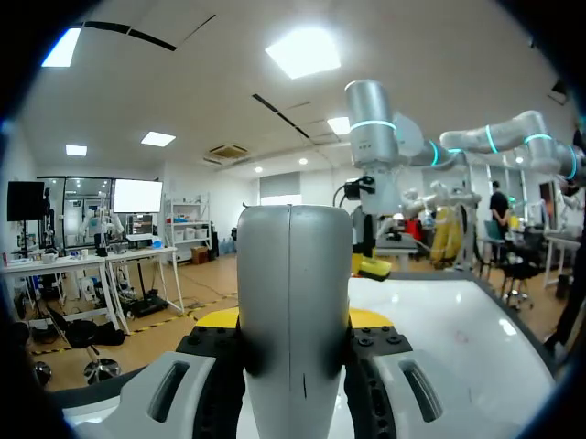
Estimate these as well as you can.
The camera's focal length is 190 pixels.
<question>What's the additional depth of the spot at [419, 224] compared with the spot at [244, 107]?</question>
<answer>The offset in depth of the spot at [419, 224] relative to the spot at [244, 107] is 1.22 m.</answer>
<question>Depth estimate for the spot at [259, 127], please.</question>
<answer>The camera depth at the spot at [259, 127] is 3.06 m.</answer>
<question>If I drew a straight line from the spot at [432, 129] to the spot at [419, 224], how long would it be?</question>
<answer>The spot at [432, 129] and the spot at [419, 224] are 2.01 m apart.</answer>
